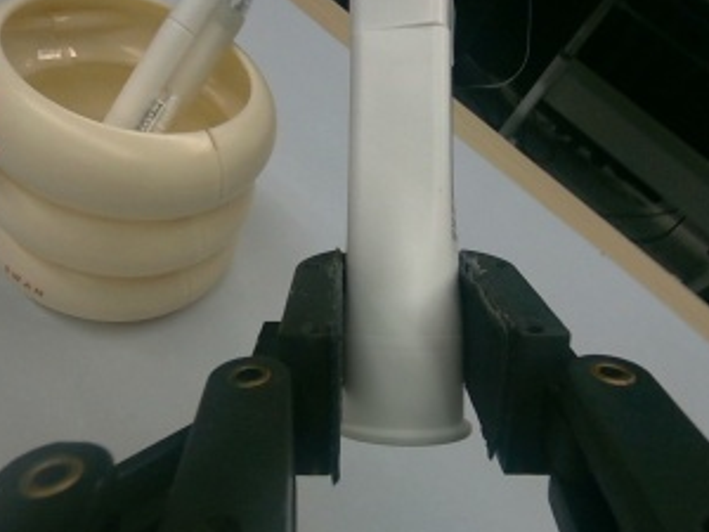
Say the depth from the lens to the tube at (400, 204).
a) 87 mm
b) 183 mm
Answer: a
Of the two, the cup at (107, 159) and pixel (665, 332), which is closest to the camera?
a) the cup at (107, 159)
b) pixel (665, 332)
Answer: a
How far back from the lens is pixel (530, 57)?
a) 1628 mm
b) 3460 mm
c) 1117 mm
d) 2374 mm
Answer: a
